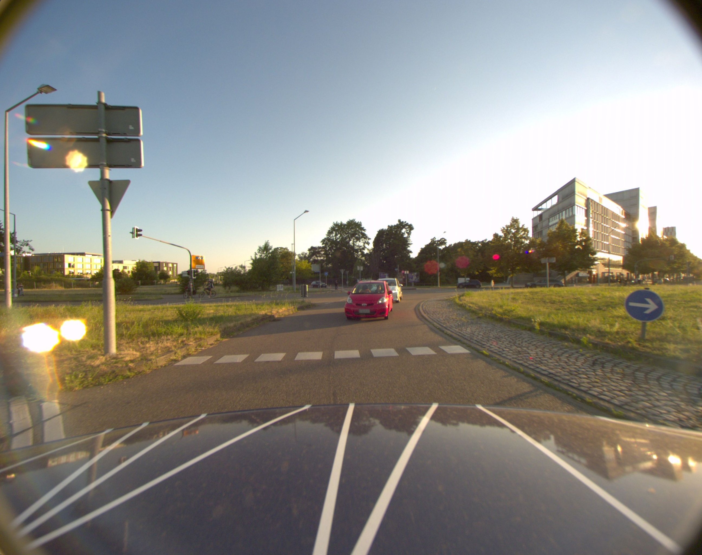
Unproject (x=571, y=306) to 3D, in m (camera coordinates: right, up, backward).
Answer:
(9.22, -1.09, -10.36)

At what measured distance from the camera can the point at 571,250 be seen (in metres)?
43.9

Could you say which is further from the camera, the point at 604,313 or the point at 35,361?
the point at 604,313

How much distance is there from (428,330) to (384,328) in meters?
1.38

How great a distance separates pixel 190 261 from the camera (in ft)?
86.8

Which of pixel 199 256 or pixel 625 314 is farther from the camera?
pixel 199 256

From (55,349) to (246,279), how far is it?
1167 inches

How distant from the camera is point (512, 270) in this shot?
156 feet

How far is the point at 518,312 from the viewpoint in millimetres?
8229

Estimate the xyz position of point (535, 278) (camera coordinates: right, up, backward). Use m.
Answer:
(49.94, 0.37, -67.11)

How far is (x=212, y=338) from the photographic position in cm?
650

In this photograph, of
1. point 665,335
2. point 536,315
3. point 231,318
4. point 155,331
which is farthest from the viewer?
point 231,318

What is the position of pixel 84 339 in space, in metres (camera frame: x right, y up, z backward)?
(-6.91, -1.52, -6.36)

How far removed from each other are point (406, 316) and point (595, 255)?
51424 mm

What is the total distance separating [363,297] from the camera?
31.4 feet

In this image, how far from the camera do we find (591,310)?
9.10 metres

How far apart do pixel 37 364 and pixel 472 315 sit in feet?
38.2

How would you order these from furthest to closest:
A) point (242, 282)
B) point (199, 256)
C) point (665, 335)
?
1. point (242, 282)
2. point (199, 256)
3. point (665, 335)

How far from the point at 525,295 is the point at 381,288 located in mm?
11963

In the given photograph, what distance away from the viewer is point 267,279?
3730 centimetres

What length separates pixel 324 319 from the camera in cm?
1032

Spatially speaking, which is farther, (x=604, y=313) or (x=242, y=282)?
(x=242, y=282)

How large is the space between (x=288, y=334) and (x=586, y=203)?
99454 mm
